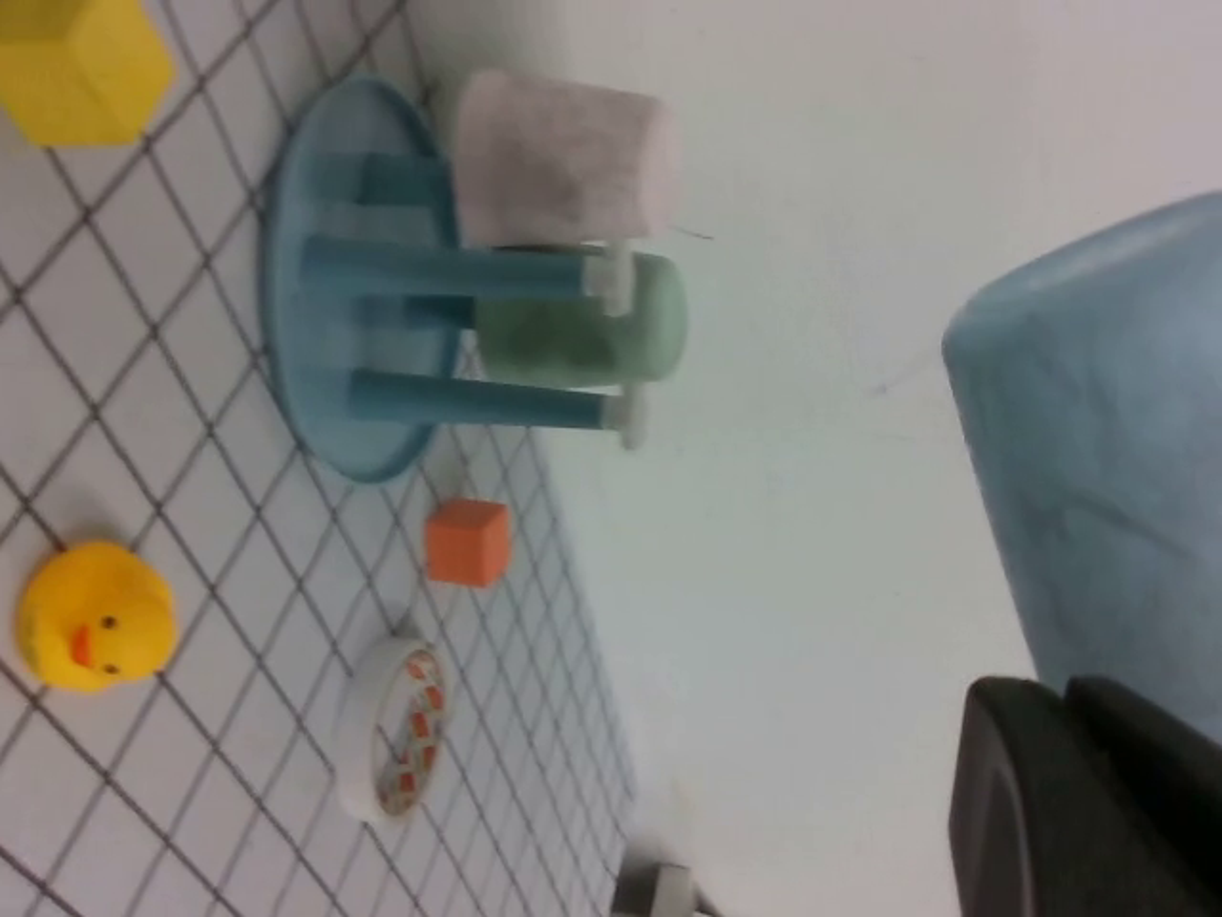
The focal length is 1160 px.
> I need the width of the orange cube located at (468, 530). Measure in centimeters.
Best guess: 4.7 cm.
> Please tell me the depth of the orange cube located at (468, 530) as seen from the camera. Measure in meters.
That's 0.634 m.
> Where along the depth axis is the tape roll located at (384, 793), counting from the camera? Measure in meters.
0.601 m from the camera.
